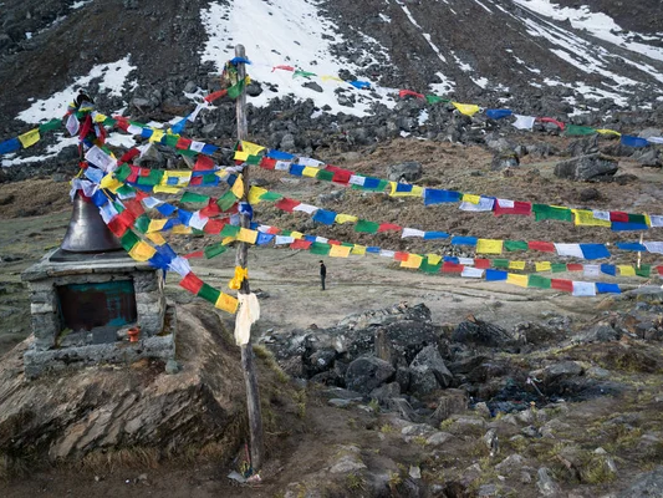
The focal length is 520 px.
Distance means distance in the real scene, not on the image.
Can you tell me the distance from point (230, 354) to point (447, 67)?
53.6 m

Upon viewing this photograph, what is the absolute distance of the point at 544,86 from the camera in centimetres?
5501

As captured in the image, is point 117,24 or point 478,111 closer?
point 478,111

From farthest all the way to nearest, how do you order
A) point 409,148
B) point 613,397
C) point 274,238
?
point 409,148, point 613,397, point 274,238

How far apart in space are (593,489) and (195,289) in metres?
5.16

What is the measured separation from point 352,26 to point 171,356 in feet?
192

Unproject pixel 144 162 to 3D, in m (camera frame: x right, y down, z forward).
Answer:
(-10.90, -5.06, 30.97)

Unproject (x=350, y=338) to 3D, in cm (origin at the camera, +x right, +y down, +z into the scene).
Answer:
(41, 194, 1139)

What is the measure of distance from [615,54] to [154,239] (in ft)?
261

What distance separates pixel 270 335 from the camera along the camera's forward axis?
1311 cm

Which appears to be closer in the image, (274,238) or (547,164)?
(274,238)

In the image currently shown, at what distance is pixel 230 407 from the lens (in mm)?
7220

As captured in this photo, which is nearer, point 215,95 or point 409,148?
point 215,95

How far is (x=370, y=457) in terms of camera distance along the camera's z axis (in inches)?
269

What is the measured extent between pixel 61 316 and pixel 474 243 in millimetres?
5890

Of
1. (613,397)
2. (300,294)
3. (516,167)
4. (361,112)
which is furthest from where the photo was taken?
(361,112)

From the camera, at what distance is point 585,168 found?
25.6 meters

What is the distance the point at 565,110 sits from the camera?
4547 centimetres

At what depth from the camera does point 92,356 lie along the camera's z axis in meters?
7.35

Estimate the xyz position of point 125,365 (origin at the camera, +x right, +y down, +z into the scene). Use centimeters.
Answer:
(-288, 162, 739)

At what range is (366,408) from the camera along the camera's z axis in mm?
8370

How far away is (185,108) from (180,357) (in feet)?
113

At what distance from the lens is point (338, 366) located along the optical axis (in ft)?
33.7
